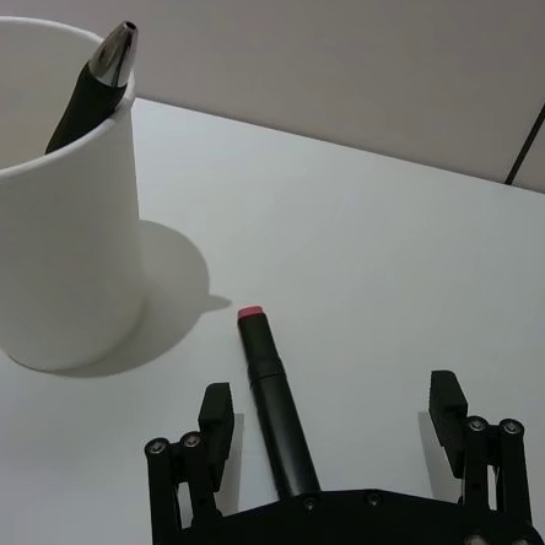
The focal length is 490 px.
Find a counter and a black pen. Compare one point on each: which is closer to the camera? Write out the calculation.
Counter: pixel (519, 313), depth: about 25.4 cm
Black pen: pixel (266, 404), depth: about 19.2 cm
Comparison: 19.2 < 25.4
Closer: black pen
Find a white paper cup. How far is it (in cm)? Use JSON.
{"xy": [34, 201], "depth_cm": 12.7}
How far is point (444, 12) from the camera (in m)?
0.25
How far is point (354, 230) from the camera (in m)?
0.28
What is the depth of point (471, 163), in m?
0.32
